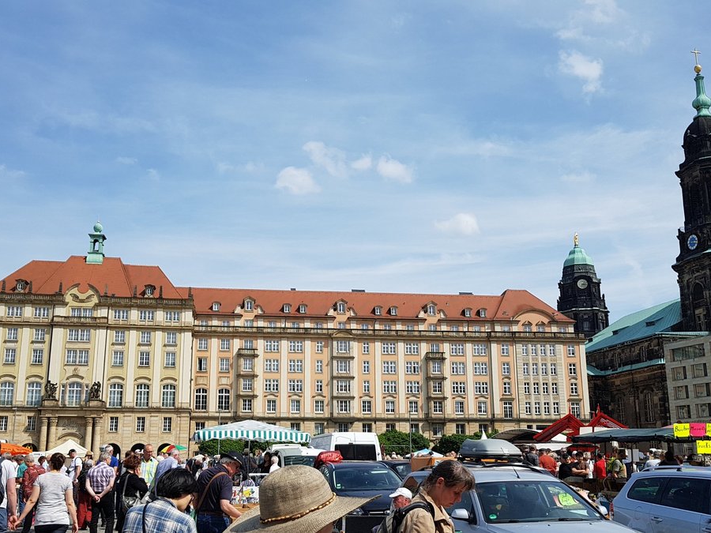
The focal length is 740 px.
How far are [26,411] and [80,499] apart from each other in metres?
64.1

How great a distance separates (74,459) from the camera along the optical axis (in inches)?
858

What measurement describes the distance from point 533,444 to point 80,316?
5412 cm

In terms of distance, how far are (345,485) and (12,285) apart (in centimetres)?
7314

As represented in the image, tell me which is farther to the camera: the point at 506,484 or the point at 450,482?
the point at 506,484

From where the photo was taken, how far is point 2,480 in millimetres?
11596

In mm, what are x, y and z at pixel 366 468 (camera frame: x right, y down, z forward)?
(232, 4442, 16304)

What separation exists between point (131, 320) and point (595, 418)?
55.9m

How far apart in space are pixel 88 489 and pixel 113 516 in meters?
1.25

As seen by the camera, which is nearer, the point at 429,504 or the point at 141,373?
the point at 429,504

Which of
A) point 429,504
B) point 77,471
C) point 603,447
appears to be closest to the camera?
point 429,504

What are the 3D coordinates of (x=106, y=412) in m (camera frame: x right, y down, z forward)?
(-25.29, 14.82, 74.80)

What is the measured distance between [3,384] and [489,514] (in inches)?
2956

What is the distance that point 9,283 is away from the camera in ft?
259

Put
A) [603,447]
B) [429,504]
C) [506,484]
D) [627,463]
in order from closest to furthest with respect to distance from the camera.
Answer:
[429,504], [506,484], [627,463], [603,447]

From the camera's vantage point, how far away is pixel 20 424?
73341 mm

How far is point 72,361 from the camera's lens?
76.0 m

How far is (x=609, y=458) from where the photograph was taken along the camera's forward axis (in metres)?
35.8

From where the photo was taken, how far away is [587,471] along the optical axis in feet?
80.4

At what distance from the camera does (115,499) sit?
16.1m

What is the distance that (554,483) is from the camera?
35.5ft

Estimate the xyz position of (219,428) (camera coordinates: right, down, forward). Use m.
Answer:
(-7.10, 8.43, 38.50)
